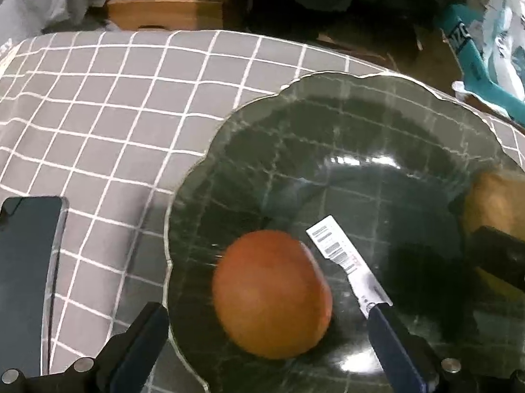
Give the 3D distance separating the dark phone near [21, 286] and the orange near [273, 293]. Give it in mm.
186

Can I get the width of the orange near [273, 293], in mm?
53

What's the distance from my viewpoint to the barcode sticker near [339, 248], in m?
0.184

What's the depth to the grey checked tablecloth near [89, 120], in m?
0.205

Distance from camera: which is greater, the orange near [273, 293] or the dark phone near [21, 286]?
dark phone

